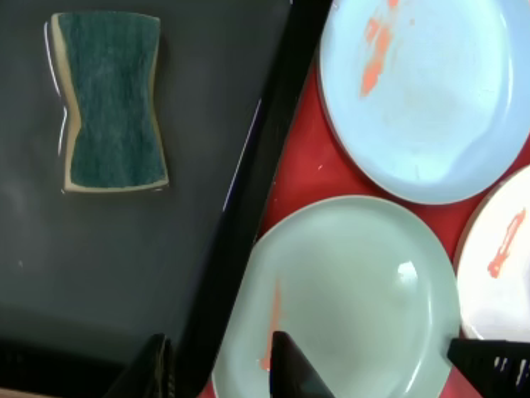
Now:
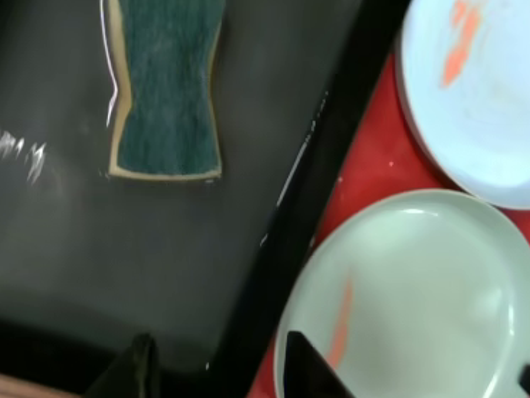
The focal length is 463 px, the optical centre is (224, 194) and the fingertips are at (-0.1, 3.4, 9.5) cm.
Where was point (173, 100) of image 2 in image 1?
[118, 119]
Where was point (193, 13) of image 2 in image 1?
[131, 39]
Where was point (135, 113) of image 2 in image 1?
[85, 132]
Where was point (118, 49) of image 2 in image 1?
[64, 75]
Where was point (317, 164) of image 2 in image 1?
[257, 166]
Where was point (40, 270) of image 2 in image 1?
[4, 285]
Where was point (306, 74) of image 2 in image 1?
[240, 87]
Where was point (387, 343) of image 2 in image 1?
[322, 331]
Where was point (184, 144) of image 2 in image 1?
[131, 158]
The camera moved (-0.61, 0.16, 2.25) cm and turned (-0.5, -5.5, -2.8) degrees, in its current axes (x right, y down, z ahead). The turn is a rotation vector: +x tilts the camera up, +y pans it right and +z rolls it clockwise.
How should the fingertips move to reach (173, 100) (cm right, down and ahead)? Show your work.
In image 1: (118, 119)
Lens distortion: small
With the camera's turn undone = (118, 119) rotated by (0.5, 5.5, 2.8) degrees = (168, 112)
Parallax in y = 112 - 100 = 12 px
Pixels from centre = 112 - 194 = -82 px
Depth = (focal length * move down - pixels from centre * move ahead) / parallax = (463 * 0.16 - (-82) * 2.25) / 12 = (74.08 - (-184.5)) / 12 = 258.58 / 12 = 21.5 cm
Right of the camera = (x - centre x) * depth / focal length = (173 - 224) * 21.5 / 463 = -2.4 cm
Down from the camera = (y - centre y) * depth / focal length = (100 - 194) * 21.5 / 463 = -4.4 cm
From the fingertips = (right, down, depth) - fingertips = (-2.4, -4.4, 21.5) - (-0.1, 3.4, 9.5) = (-2.3, -7.8, 12.0) cm
Would the fingertips close on that exact spot? no
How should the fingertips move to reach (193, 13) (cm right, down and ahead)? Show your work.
In image 1: (131, 39)
Lens distortion: small
With the camera's turn undone = (131, 39) rotated by (0.5, 5.5, 2.8) degrees = (184, 33)
Parallax in y = 33 - 13 = 20 px
Pixels from centre = 33 - 194 = -161 px
Depth = (focal length * move down - pixels from centre * move ahead) / parallax = (463 * 0.16 - (-161) * 2.25) / 20 = (74.08 - (-362.25)) / 20 = 436.33 / 20 = 21.8 cm
Right of the camera = (x - centre x) * depth / focal length = (193 - 224) * 21.8 / 463 = -1.5 cm
Down from the camera = (y - centre y) * depth / focal length = (13 - 194) * 21.8 / 463 = -8.5 cm
From the fingertips = (right, down, depth) - fingertips = (-1.5, -8.5, 21.8) - (-0.1, 3.4, 9.5) = (-1.4, -11.9, 12.3) cm
Would the fingertips close on that exact spot? no
